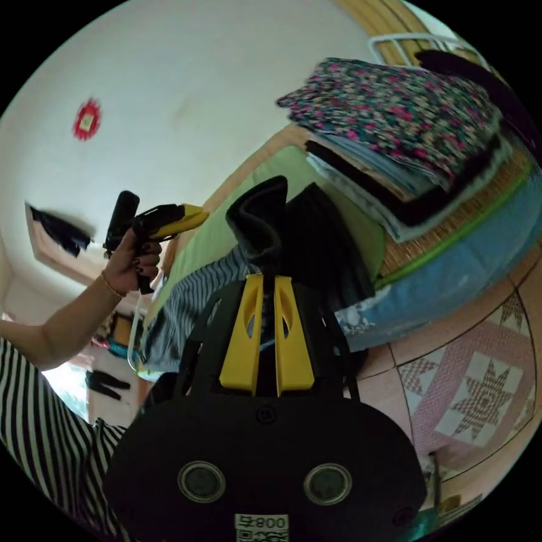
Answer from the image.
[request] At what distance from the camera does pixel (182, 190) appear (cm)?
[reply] 94.7 cm
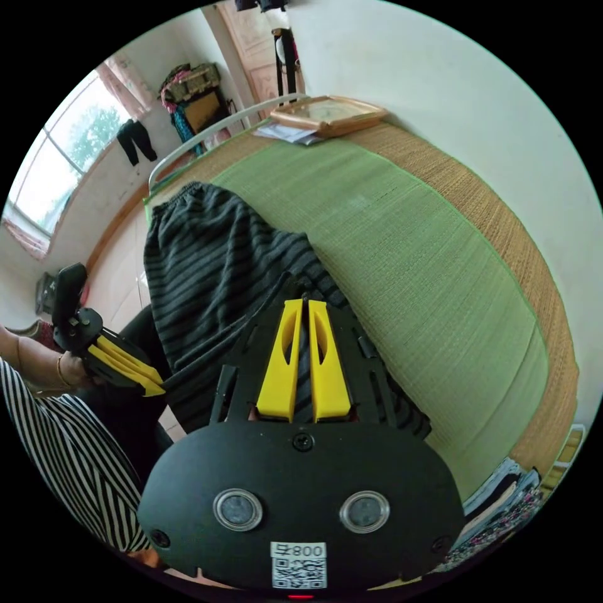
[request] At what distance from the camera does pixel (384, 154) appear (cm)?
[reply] 36.2 cm
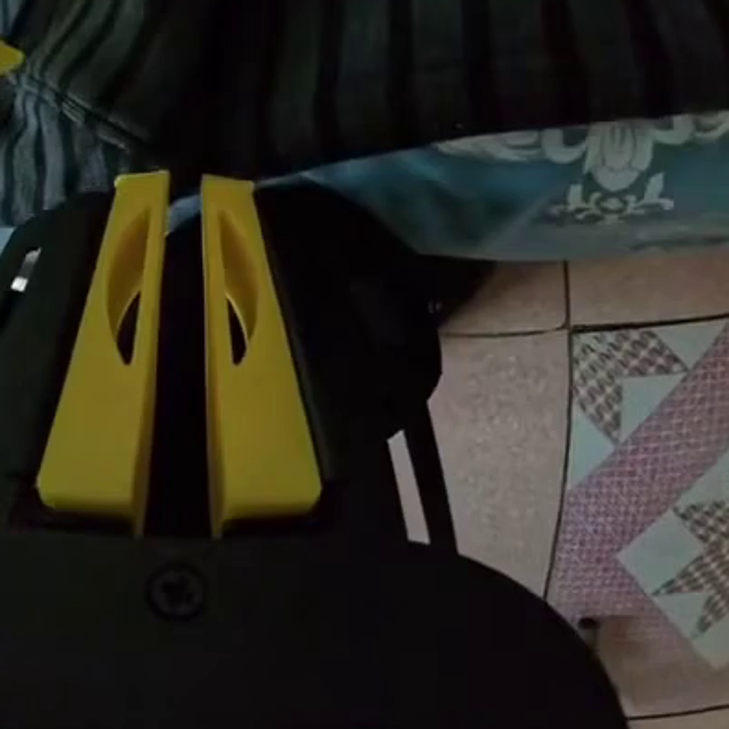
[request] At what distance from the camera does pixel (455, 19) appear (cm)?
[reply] 13.7 cm
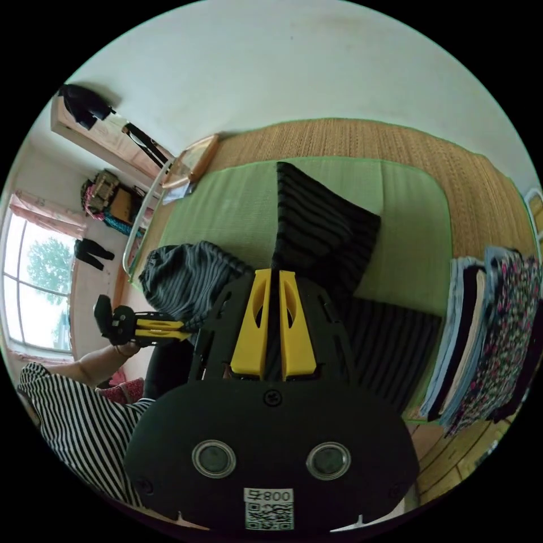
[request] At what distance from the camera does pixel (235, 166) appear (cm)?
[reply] 56.9 cm
